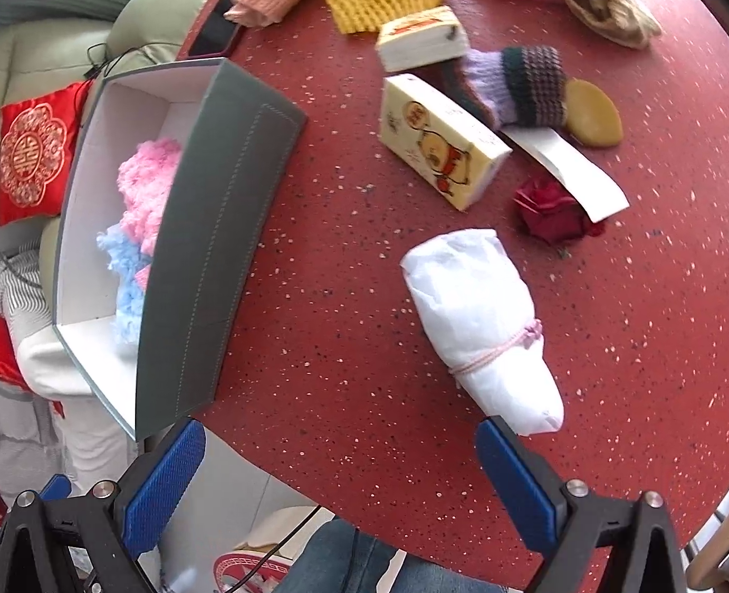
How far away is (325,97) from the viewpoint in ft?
0.717

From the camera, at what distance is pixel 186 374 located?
23.0 cm

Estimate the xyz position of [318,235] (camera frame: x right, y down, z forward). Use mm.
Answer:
(-32, -45, 231)

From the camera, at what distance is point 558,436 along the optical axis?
0.603 ft

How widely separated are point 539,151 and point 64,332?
18.08 inches

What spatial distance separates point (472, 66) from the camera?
14.4 cm

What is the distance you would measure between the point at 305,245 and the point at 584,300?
0.648 ft

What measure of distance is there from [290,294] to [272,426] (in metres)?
0.120

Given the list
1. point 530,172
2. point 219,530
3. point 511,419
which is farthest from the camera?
point 219,530

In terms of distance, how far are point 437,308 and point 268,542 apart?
0.859 metres

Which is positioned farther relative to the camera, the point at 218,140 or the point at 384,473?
the point at 384,473

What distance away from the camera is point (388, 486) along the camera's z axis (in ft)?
0.754

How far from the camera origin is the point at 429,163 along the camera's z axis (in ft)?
0.575

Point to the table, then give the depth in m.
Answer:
(348, 304), 0.229 m

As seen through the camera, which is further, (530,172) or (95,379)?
(95,379)

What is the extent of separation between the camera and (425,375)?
214 millimetres

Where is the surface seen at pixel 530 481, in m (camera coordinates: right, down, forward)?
(0.047, 0.048, 0.069)

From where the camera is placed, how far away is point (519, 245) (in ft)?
0.611
